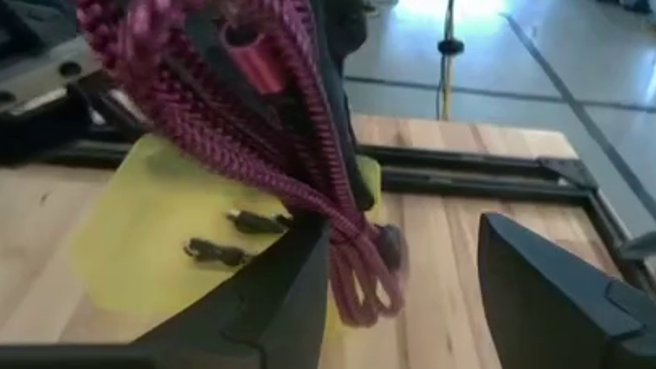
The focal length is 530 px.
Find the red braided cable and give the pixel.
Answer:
(240, 63)

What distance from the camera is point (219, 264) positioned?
1.667ft

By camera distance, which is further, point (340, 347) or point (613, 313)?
point (340, 347)

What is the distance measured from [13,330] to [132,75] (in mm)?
449

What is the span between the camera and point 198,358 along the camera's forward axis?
0.133 feet

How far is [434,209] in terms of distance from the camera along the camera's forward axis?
23.78 inches

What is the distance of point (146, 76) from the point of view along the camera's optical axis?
0.074m

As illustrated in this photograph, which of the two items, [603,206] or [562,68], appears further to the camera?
[562,68]

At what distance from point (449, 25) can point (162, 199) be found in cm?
85.9

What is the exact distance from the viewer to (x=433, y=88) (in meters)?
2.819

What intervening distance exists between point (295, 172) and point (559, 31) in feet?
13.537

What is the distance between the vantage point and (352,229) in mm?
127

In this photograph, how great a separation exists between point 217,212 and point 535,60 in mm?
3102

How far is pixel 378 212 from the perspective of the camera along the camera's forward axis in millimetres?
571

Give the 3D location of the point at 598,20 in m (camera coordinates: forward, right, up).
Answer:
(3.987, 2.163, 1.311)

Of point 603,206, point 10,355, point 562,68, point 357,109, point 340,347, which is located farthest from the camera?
point 562,68

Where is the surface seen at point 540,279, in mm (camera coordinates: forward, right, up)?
(78, 32, -14)

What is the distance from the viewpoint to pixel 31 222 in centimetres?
53.9
